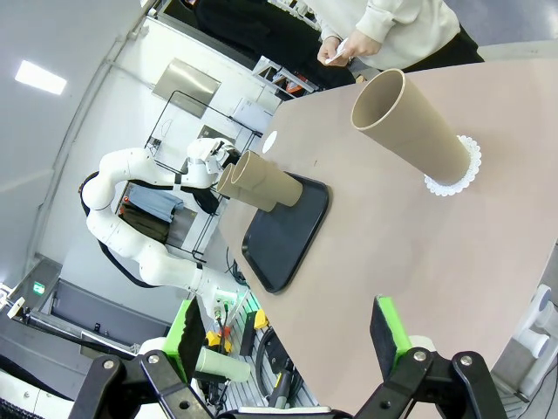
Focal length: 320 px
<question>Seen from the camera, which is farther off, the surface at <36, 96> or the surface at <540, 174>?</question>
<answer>the surface at <36, 96></answer>
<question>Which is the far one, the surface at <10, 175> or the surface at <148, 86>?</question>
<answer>the surface at <148, 86></answer>
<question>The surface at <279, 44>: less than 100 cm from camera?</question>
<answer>no</answer>
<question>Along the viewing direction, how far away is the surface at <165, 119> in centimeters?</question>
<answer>411 cm</answer>
